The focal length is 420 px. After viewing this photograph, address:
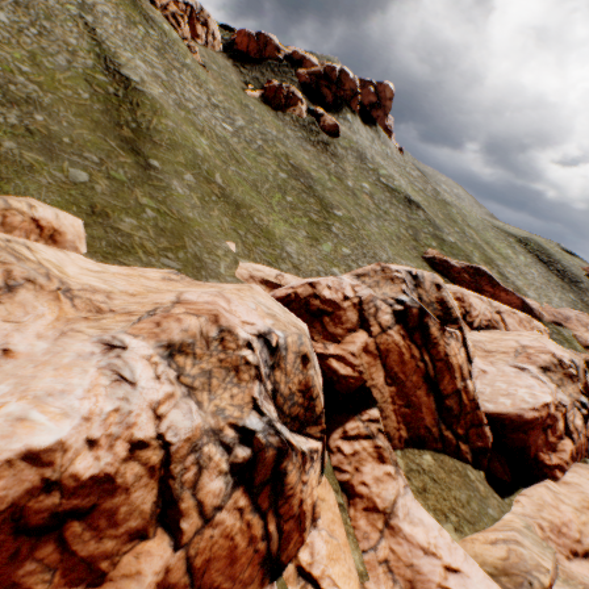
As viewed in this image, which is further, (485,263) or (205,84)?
(485,263)

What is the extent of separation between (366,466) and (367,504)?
1850 mm

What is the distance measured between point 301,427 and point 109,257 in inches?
553

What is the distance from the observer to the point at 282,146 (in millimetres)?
52331

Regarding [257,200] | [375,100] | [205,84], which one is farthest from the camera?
[375,100]

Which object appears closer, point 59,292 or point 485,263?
point 59,292

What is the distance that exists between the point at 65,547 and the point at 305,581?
9.71 m

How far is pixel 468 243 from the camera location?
64.5 m

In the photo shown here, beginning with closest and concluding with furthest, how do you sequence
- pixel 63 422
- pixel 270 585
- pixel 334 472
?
pixel 63 422, pixel 270 585, pixel 334 472

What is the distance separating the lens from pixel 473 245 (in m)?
65.5

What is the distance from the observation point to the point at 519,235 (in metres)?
82.9

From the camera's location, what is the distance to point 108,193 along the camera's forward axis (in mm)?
26202

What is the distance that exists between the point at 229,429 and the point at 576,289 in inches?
3141

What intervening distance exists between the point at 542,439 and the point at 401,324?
13.7 m

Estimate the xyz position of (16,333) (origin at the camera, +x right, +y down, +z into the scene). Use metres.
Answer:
(-8.91, 1.26, 13.08)

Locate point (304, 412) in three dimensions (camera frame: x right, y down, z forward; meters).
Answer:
(0.39, 4.87, 16.97)

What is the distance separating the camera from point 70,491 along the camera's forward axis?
8.88m

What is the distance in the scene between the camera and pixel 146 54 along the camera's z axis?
43676 millimetres

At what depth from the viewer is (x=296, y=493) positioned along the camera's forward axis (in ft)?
47.9

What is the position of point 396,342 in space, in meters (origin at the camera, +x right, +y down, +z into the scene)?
(5.95, 2.88, 24.76)

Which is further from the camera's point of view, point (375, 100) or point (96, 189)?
point (375, 100)

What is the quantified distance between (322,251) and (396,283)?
11653mm

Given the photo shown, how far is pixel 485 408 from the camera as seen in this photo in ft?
95.3
